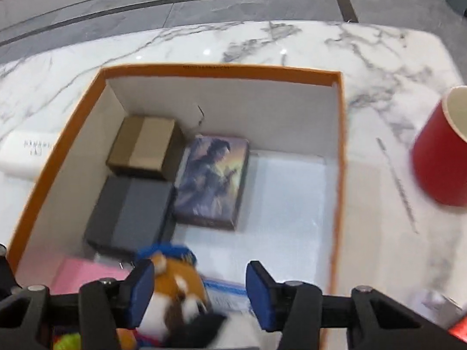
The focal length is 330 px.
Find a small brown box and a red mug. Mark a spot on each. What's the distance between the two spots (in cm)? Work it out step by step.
Small brown box: pixel (147, 148), depth ≈ 30.3 cm
Red mug: pixel (464, 142), depth ≈ 19.5 cm
Offset in the image plane ≈ 26.2 cm
Depth offset = 30.3 − 19.5 = 10.8 cm
Straight-line distance = √(offset in the image plane² + depth offset²) = √(26.2² + 10.8²) = 28.3 cm
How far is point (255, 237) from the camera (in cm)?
28.5
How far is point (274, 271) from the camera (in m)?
0.27
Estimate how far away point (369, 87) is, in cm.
34.5
